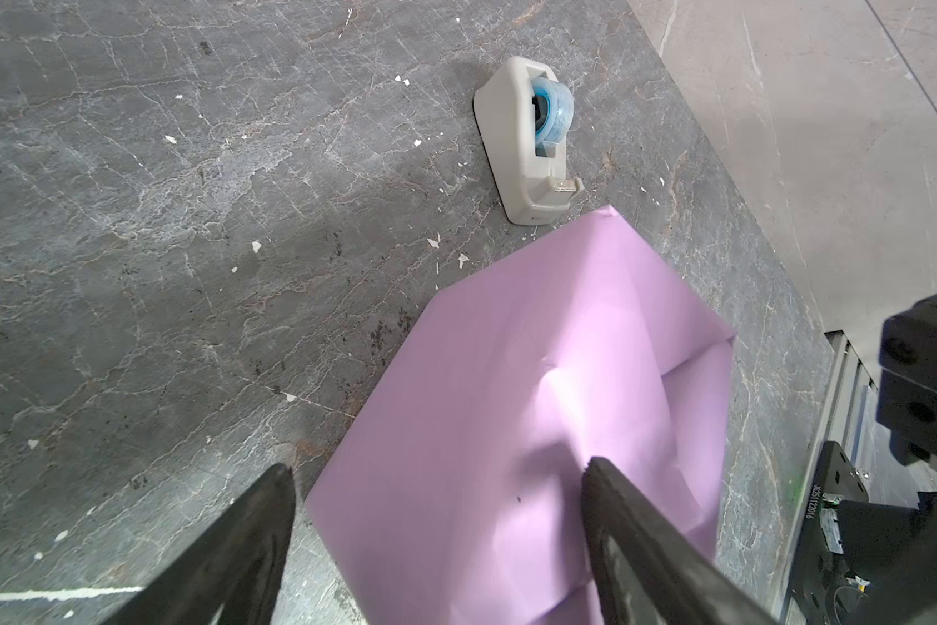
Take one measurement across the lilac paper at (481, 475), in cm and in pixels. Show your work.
Real size ≈ 15.9 cm
Endpoints: (333, 557), (732, 339)
Size in the image = √((732 - 333)² + (557 - 339)²) = 455 px
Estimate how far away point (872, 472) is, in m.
0.461
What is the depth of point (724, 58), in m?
0.541
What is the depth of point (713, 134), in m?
0.573
